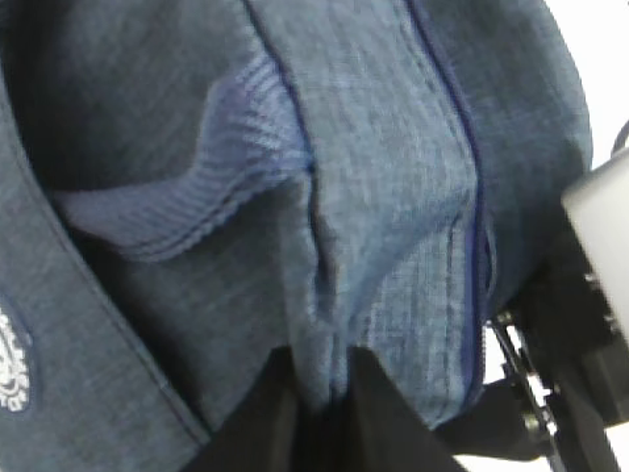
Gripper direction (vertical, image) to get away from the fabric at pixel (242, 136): down.
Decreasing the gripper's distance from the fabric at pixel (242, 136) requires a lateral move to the left.
